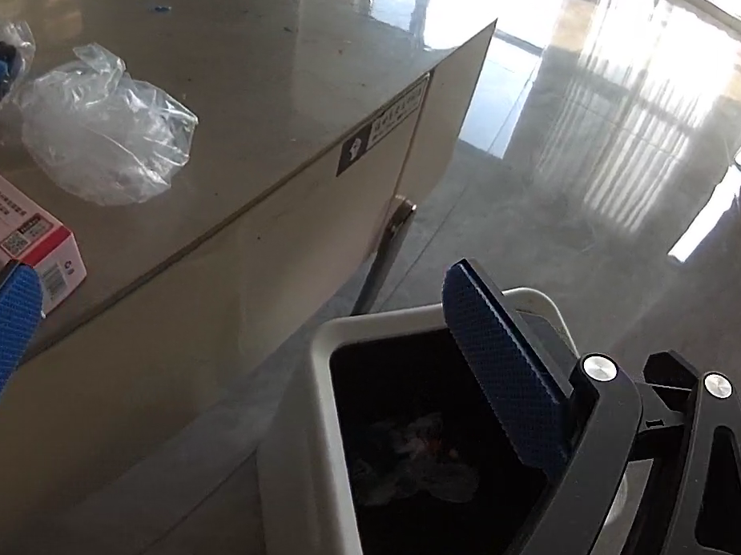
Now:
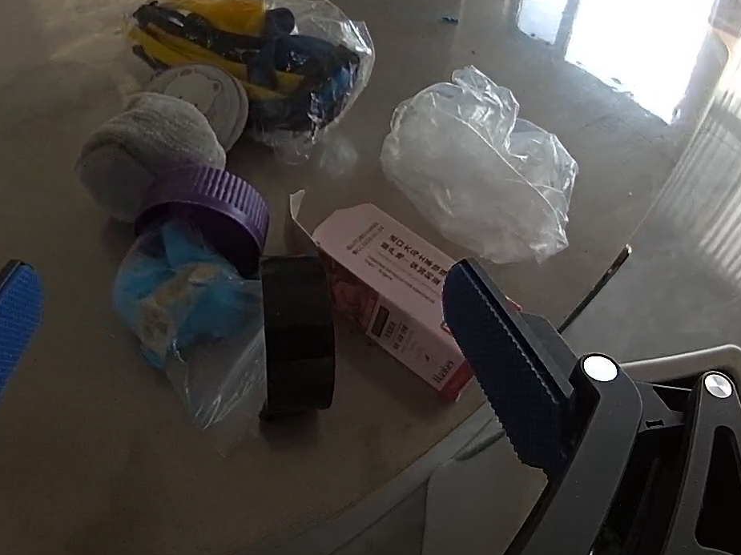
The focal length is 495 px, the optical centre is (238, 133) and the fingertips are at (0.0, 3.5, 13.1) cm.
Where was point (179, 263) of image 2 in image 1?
out of view
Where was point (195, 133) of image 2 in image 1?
out of view
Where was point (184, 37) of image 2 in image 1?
out of view
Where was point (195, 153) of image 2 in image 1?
out of view
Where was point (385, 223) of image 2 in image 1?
out of view
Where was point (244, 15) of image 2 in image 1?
out of view
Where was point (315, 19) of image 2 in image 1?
out of view
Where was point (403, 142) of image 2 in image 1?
[23, 113]
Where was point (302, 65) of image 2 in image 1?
out of view
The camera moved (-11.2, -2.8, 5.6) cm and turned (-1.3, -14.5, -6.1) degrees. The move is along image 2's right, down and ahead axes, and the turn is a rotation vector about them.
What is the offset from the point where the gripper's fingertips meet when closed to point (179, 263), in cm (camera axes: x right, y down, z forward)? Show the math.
In image 1: out of view, so can't triangulate
Depth ≈ 15.6 cm
Right of the camera = (x − centre x) × depth ÷ focal length = (179 − 238) × 15.6 ÷ 495 = -1.9 cm
Down from the camera = (y − centre y) × depth ÷ focal length = (263 − 133) × 15.6 ÷ 495 = 4.1 cm
Offset = (right, down, depth) − fingertips = (-1.9, 4.1, 15.6) − (0.0, 3.5, 13.1) = (-1.9, 0.6, 2.5) cm
Between the fingers? no
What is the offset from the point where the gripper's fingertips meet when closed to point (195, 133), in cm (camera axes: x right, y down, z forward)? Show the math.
In image 1: out of view, so can't triangulate
Depth ≈ 18.8 cm
Right of the camera = (x − centre x) × depth ÷ focal length = (195 − 238) × 18.8 ÷ 495 = -1.6 cm
Down from the camera = (y − centre y) × depth ÷ focal length = (133 − 133) × 18.8 ÷ 495 = 0.0 cm
Offset = (right, down, depth) − fingertips = (-1.6, 0.0, 18.8) − (0.0, 3.5, 13.1) = (-1.6, -3.5, 5.7) cm
Between the fingers? no
